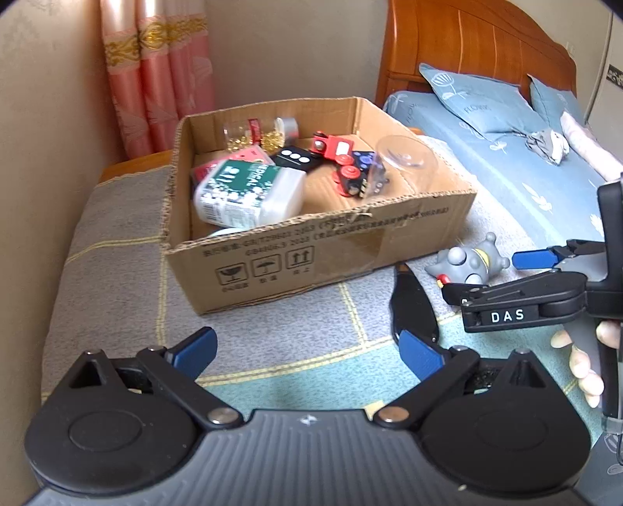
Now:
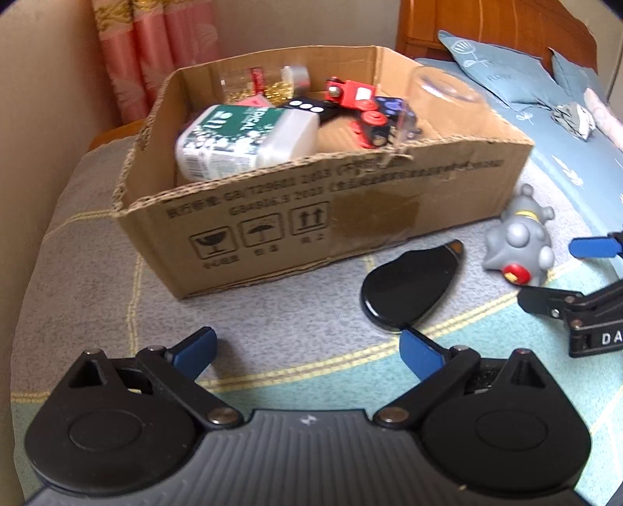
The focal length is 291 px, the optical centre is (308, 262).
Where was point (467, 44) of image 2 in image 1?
[446, 76]
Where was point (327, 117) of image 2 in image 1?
[313, 166]
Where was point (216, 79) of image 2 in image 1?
[218, 127]
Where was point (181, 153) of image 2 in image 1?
[199, 201]
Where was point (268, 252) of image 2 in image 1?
[269, 280]
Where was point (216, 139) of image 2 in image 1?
[228, 192]
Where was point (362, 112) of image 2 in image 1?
[341, 166]
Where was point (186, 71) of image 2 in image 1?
[193, 118]
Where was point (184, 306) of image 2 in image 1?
[204, 319]
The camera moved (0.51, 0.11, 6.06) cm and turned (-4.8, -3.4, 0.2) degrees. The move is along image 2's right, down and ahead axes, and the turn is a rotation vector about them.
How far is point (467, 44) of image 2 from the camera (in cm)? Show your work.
Same point in image 1: (446, 76)
Lens distortion: too large to triangulate
Depth: about 73.5 cm
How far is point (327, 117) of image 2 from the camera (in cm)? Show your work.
Same point in image 1: (313, 166)
Lens distortion: too large to triangulate
Depth: about 25.5 cm
